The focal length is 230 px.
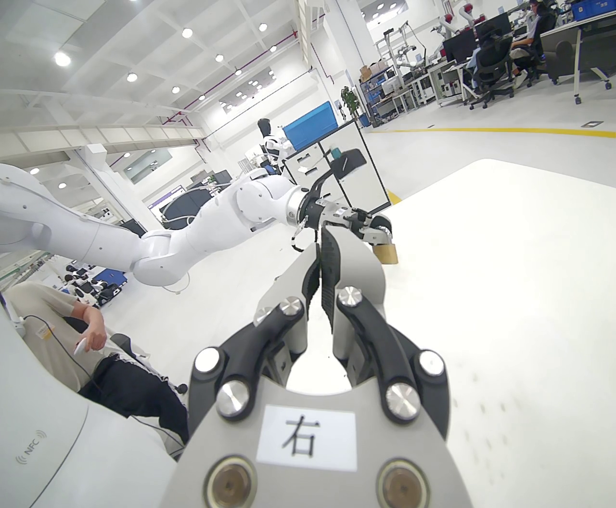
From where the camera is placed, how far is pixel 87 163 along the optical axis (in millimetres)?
4090

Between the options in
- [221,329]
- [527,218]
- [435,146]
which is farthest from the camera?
[435,146]

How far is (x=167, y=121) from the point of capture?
230.37 inches

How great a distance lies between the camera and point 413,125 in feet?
15.041

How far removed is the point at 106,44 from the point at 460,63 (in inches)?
215.85

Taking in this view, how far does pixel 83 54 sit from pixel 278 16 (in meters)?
3.863

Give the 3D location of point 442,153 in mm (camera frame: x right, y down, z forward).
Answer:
(1614, -1128, 2774)

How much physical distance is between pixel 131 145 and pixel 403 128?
608.0 centimetres

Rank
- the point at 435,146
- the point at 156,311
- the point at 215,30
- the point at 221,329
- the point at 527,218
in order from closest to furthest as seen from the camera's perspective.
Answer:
the point at 527,218 → the point at 221,329 → the point at 435,146 → the point at 156,311 → the point at 215,30

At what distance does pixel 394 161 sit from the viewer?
353.5cm

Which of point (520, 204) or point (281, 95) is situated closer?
point (520, 204)

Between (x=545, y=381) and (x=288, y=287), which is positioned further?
(x=545, y=381)

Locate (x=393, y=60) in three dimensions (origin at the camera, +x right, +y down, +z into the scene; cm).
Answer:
(176.6, -393.4, 471.0)

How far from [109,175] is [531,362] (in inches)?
242.18

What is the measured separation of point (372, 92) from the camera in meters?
5.104

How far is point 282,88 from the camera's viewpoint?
19.212 ft

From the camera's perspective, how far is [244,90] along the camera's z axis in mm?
5840

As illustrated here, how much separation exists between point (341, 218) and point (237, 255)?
3.581 meters

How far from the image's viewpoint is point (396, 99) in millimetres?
5291

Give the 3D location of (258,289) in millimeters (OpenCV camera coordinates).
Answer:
(-537, 461, 2365)

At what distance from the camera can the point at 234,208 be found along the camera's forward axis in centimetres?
44.1

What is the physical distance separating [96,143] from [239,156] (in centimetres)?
309.6

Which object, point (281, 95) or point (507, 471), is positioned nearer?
point (507, 471)
